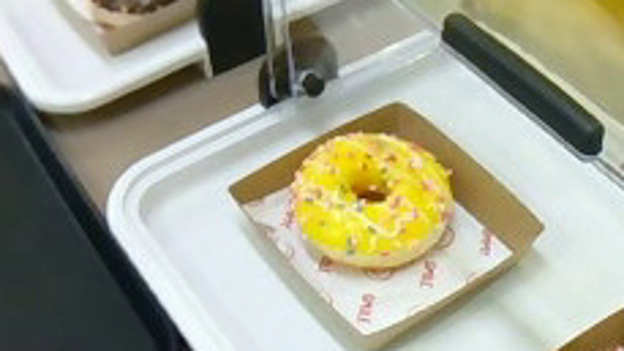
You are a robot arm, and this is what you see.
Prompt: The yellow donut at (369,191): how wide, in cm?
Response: 9.3 cm

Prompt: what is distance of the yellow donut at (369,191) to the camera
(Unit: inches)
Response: 23.7 in

